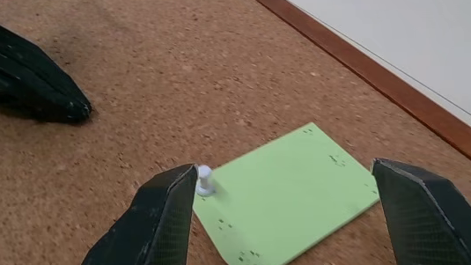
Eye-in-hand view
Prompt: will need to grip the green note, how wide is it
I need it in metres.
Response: Looks like 0.051 metres.

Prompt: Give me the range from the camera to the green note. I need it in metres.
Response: Estimated at 0.147 metres.

